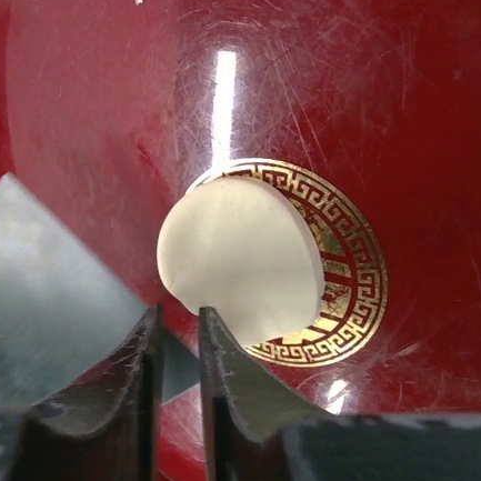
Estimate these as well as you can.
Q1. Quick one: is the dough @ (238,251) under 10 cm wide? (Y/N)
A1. Y

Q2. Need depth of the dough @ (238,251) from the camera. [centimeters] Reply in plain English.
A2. Measured from the camera, the dough @ (238,251) is 14.1 cm away.

